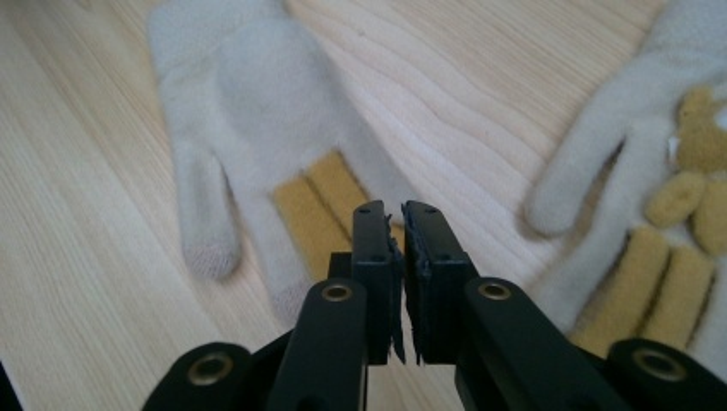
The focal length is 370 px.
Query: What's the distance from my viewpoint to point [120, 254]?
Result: Around 6.9 inches.
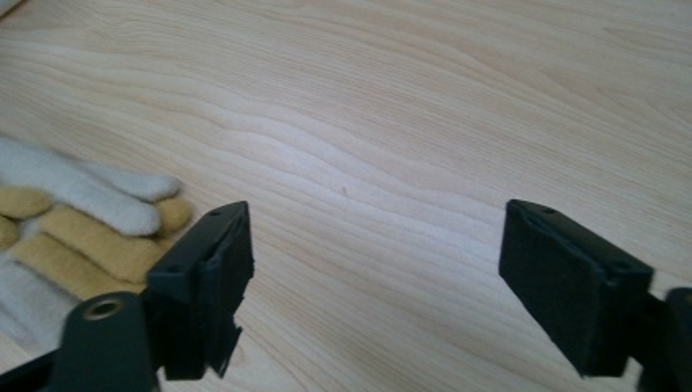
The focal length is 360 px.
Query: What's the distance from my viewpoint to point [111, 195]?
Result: Around 7.6 inches.
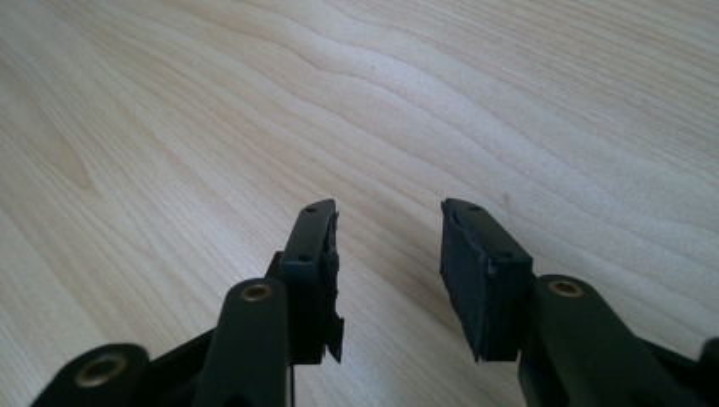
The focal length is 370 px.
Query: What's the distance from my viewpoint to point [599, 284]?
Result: Around 4.7 inches.
